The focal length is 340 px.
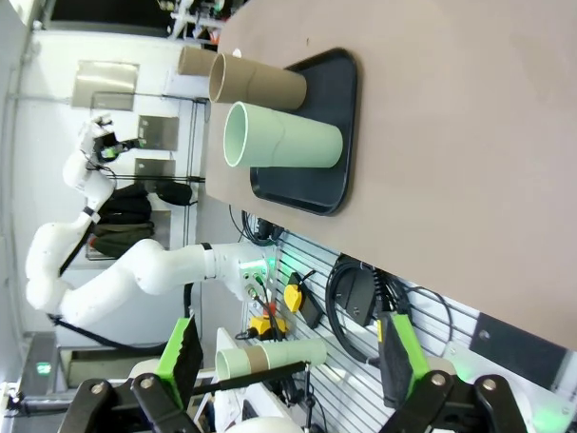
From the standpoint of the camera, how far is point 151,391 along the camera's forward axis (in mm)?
95

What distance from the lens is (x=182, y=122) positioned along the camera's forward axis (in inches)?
156.75

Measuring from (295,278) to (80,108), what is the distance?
3846 mm

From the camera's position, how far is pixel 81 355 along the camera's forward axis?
13.379 ft

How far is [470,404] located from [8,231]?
451.6cm

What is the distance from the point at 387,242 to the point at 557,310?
230 millimetres

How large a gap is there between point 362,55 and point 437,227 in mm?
271

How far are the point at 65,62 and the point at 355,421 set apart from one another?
4.455 metres

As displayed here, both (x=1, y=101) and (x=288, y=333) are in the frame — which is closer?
(x=288, y=333)

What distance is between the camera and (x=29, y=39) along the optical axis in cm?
288.4

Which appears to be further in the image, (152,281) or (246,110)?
(152,281)

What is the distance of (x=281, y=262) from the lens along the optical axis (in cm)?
96.0

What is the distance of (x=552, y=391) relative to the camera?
30.7 centimetres

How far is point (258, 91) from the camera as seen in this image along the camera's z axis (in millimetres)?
550

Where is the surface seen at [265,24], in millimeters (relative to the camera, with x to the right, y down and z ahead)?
(-54, -465, 740)

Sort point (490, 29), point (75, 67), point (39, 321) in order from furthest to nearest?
point (39, 321) > point (75, 67) > point (490, 29)

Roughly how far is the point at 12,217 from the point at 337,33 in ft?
14.453

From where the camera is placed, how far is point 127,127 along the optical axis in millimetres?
3705

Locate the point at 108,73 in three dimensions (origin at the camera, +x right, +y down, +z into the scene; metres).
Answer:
(-2.141, -1.726, 3.474)

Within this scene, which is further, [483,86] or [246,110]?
[246,110]

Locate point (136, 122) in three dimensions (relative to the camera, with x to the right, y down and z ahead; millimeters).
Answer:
(-1818, -1141, 3737)

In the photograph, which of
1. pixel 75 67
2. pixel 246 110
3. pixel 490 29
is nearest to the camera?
pixel 490 29

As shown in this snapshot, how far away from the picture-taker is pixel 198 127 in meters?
4.075
